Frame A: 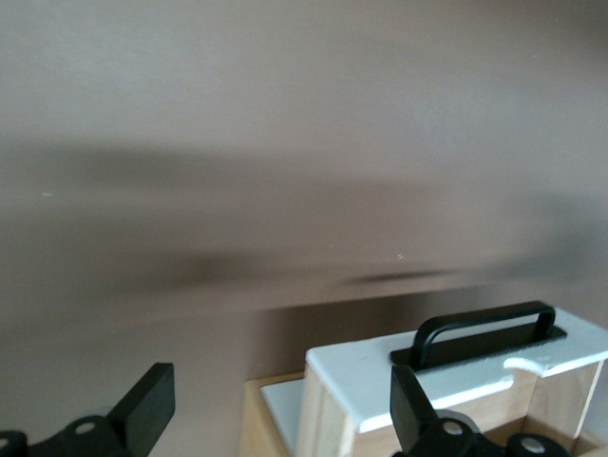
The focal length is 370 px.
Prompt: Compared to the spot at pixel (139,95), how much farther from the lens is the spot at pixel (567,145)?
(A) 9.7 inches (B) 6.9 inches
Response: (A) 9.7 inches

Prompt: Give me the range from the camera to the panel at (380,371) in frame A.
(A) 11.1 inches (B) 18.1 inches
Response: (A) 11.1 inches

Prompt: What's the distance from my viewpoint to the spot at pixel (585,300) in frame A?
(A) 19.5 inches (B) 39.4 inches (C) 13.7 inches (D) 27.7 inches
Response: (D) 27.7 inches

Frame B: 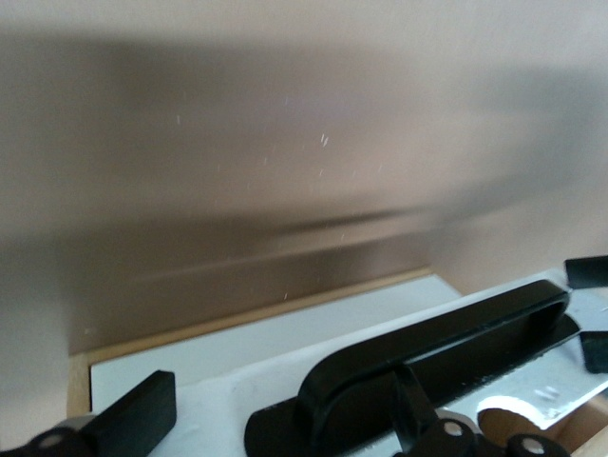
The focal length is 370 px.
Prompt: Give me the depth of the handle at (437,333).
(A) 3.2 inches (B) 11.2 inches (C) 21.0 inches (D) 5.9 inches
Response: (D) 5.9 inches

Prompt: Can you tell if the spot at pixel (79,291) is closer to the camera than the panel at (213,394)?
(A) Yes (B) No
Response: (B) No

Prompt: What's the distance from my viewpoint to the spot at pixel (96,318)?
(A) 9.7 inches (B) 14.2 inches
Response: (A) 9.7 inches

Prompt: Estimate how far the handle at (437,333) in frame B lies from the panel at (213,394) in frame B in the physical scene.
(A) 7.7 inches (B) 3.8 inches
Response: (B) 3.8 inches

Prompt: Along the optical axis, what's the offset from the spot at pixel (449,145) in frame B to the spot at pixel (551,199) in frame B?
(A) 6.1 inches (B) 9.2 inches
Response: (A) 6.1 inches

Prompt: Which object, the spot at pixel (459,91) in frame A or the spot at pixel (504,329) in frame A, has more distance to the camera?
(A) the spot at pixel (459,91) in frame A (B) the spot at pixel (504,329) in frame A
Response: (A) the spot at pixel (459,91) in frame A

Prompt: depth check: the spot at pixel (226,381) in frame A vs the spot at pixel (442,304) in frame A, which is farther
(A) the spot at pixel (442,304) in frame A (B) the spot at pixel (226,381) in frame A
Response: (A) the spot at pixel (442,304) in frame A

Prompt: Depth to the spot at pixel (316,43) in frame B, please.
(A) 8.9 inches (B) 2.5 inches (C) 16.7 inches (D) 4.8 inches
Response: (A) 8.9 inches

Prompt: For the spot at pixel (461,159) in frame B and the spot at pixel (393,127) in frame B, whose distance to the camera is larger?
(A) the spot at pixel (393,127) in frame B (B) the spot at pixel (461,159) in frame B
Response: (B) the spot at pixel (461,159) in frame B

